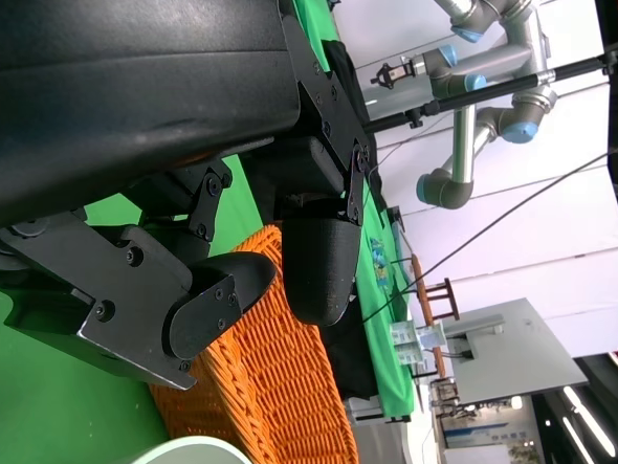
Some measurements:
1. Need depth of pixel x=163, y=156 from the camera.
approximately 6.8 cm
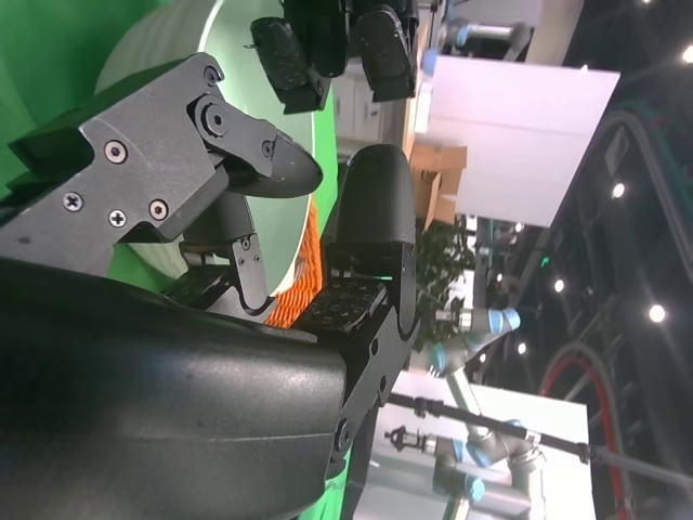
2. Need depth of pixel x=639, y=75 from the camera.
approximately 387.0 cm
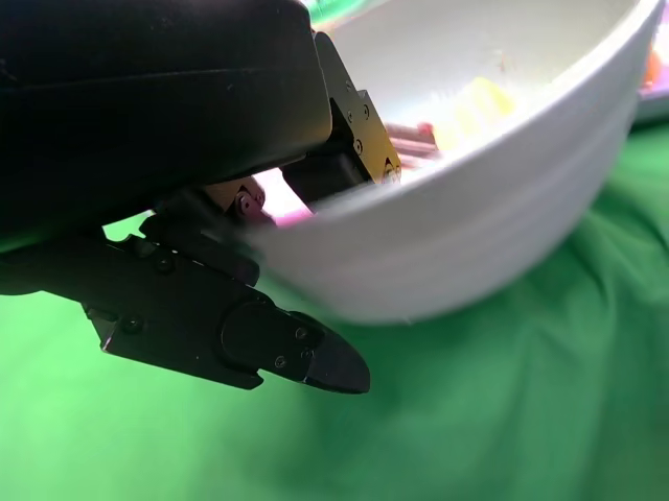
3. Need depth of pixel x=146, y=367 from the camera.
approximately 22.0 cm
